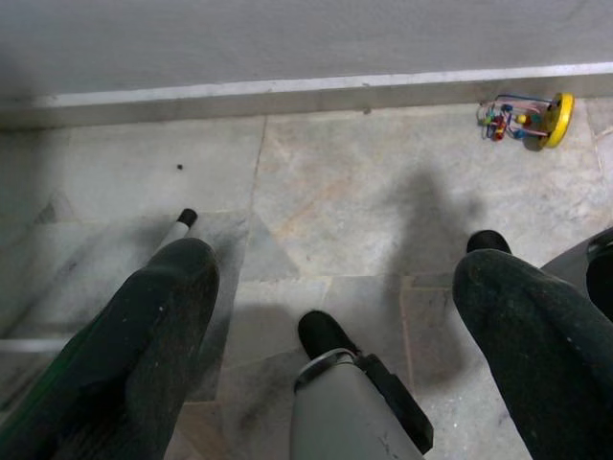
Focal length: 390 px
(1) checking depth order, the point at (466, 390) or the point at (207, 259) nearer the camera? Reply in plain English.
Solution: Should be the point at (207, 259).
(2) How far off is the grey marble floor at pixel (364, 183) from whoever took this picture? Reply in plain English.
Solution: 671 millimetres or so.
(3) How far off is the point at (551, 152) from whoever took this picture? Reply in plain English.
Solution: The depth is 662 millimetres.
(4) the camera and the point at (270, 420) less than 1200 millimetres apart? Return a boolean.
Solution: true
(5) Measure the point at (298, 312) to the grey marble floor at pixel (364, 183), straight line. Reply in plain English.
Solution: ~247 millimetres
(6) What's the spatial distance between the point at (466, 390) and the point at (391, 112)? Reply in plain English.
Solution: Around 481 millimetres, point to point.
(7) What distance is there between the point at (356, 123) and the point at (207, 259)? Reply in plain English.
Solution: The distance is about 628 millimetres.
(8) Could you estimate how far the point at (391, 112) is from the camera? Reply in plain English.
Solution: It's roughly 679 millimetres from the lens.
